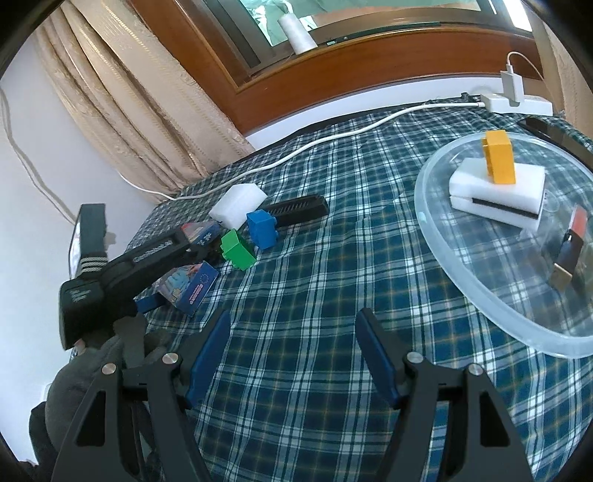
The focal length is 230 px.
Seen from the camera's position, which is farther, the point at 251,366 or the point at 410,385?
the point at 251,366

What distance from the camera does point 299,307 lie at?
0.567ft

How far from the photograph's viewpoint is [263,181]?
350 millimetres

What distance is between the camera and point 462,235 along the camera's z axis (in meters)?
0.141

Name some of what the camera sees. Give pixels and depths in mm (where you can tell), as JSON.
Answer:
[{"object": "power strip", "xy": [519, 102]}, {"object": "green brick", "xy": [237, 248], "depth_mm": 220}, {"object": "blue brick", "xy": [262, 228], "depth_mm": 225}, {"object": "yellow brick", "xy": [500, 161]}, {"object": "dark phone", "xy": [556, 135]}, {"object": "white sponge", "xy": [497, 189]}]

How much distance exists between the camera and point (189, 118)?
1.369ft

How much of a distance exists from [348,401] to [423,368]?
0.067 metres

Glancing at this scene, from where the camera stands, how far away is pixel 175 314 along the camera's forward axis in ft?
0.792

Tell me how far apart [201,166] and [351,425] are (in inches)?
24.18

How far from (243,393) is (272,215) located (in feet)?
0.594

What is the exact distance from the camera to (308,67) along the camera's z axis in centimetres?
34.9

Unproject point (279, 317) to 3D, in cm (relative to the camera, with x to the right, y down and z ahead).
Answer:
(-1.0, 5.1, 17.6)

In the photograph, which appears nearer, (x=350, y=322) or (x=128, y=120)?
(x=350, y=322)

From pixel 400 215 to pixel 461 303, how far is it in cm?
9.7

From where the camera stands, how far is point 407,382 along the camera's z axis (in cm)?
6.3

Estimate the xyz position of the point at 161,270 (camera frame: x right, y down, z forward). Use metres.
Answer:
(-0.106, 0.014, 0.162)

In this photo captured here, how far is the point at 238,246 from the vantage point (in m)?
0.219

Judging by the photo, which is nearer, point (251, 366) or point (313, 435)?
point (313, 435)
